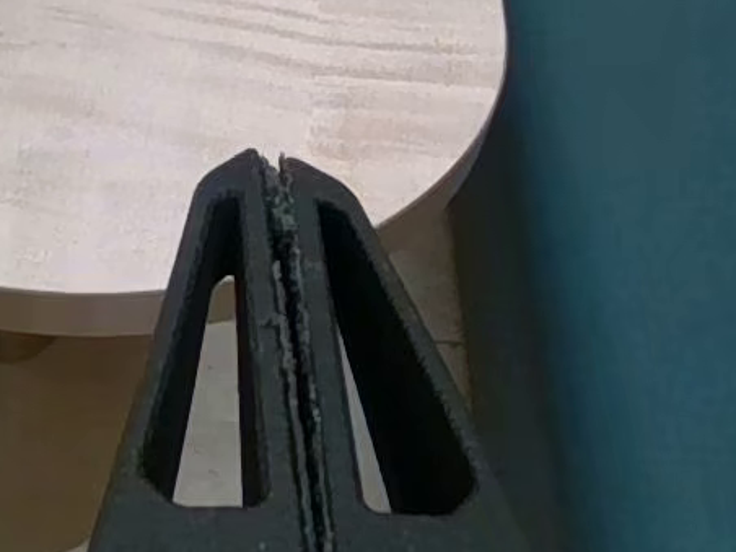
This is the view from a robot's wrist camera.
(1) Using depth, how far is the point at column 232, row 80 from the point at column 144, row 69, in millimetres? Reply in plain English.
Solution: Close to 29 mm.
(2) Let me know whether the point at column 101, row 412 is farther from the camera than 2000 mm. Return a boolean.
Solution: False
(3) The point at column 600, row 324 — depth, in millimetres? Reply in plain English.
Solution: I'd say 709 mm.
(4) What distance is the point at column 456, row 64 from the camera at, in millimetres? Reply in plain English.
Solution: Looks like 354 mm.
